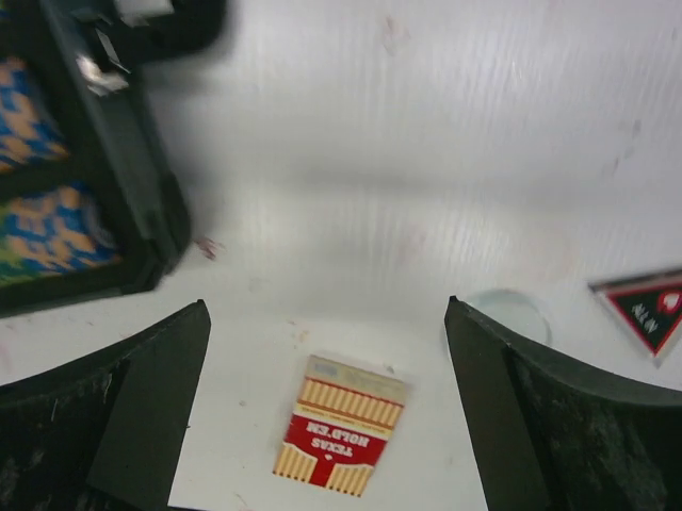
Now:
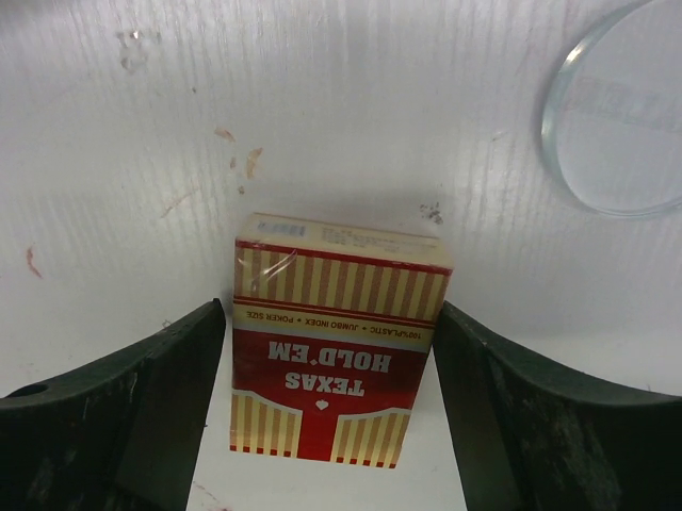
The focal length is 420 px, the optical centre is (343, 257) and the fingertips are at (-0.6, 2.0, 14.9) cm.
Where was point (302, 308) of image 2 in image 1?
[329, 409]
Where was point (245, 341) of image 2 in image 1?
[296, 420]
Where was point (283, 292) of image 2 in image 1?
[322, 401]
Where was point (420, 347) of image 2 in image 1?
[384, 437]
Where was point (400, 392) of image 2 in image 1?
[370, 457]
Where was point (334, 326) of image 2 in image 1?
[343, 420]
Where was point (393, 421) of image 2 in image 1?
[364, 471]
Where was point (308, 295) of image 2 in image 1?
[334, 404]
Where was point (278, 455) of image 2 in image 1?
[298, 479]
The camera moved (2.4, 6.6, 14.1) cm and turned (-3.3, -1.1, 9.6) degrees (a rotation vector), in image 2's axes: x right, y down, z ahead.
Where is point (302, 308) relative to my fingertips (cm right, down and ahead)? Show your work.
In image 1: (329, 409)
Lens distortion: small
Without the rotation = (329, 409) rotated by (3.3, 1.1, -9.6) degrees = (360, 382)
Shift in y = 382 - 308 = 74 px
Pixels from centre = 382 - 257 = 125 px
Depth = (focal length * move down - pixels from centre * move ahead) / shift = (420 * 6.6 - 125 * 14.1) / 74 = (2772 - 1762.5) / 74 = 1009.5 / 74 = 13.6 cm
Right of the camera = (x - centre x) * depth / focal length = (302 - 343) * 13.6 / 420 = -1.3 cm
Down from the camera = (y - centre y) * depth / focal length = (308 - 257) * 13.6 / 420 = 1.7 cm
From the fingertips = (right, down, depth) - fingertips = (-1.3, 1.7, 13.6) - (-0.6, 2.0, 14.9) = (-0.7, -0.3, -1.3) cm
Between the fingers? maybe
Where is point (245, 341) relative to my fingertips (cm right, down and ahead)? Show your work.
In image 1: (296, 420)
Lens distortion: small
Without the rotation = (296, 420) rotated by (3.3, 1.1, -9.6) degrees = (330, 397)
Shift in x = 330 - 245 = 85 px
Pixels from centre = 330 - 343 = -13 px
Depth = (focal length * move right - pixels from centre * move ahead) / shift = (420 * 2.4 - (-13) * 14.1) / 85 = (1008 - (-183.3)) / 85 = 1191.3 / 85 = 14.0 cm
Right of the camera = (x - centre x) * depth / focal length = (245 - 343) * 14.0 / 420 = -3.3 cm
Down from the camera = (y - centre y) * depth / focal length = (341 - 257) * 14.0 / 420 = 2.8 cm
From the fingertips = (right, down, depth) - fingertips = (-3.3, 2.8, 14.0) - (-0.6, 2.0, 14.9) = (-2.7, 0.8, -0.9) cm
Between the fingers? maybe
